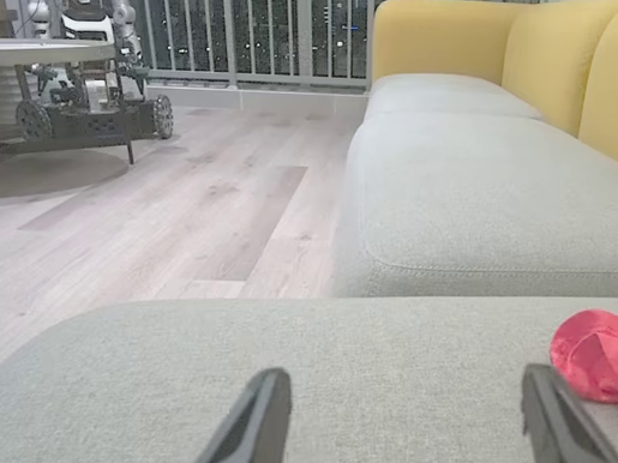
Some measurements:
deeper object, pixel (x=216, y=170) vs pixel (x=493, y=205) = pixel (x=216, y=170)
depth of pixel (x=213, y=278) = 1.47 m
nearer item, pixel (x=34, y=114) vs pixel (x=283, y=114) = pixel (x=34, y=114)
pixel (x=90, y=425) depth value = 0.36 m
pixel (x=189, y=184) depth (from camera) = 2.27 m
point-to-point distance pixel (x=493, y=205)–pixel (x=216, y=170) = 1.77 m
